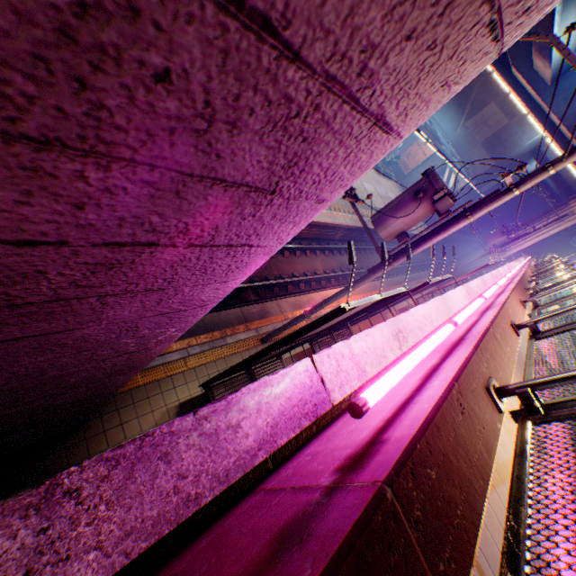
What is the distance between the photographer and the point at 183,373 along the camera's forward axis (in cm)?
794

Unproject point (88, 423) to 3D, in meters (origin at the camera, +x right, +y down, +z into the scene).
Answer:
(-4.25, 2.89, 6.14)

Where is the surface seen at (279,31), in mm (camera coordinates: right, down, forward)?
(-18, -538, 604)

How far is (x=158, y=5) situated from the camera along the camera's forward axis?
49cm

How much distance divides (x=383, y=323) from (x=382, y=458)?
7.21 feet

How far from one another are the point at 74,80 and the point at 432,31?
866 mm

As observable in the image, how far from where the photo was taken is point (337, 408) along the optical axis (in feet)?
8.07

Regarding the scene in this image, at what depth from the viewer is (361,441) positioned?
1574mm

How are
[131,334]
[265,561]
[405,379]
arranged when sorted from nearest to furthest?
[265,561], [131,334], [405,379]

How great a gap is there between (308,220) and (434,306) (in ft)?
13.1

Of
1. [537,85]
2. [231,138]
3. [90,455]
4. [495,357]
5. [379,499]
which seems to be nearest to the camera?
[231,138]

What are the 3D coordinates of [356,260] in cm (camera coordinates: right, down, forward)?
(517, -206, 2162)

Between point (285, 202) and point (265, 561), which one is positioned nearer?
point (265, 561)

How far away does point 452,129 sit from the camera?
3397cm

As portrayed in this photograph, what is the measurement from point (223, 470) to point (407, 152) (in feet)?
140

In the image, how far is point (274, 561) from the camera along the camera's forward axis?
0.92 m

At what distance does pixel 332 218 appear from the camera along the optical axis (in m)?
19.3

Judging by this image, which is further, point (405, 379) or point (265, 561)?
point (405, 379)

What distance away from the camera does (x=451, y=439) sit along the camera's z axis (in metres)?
1.53

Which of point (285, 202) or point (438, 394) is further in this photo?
point (438, 394)

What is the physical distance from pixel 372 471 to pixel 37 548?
1.22m

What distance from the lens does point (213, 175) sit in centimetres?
91

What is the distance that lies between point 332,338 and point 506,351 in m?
7.63
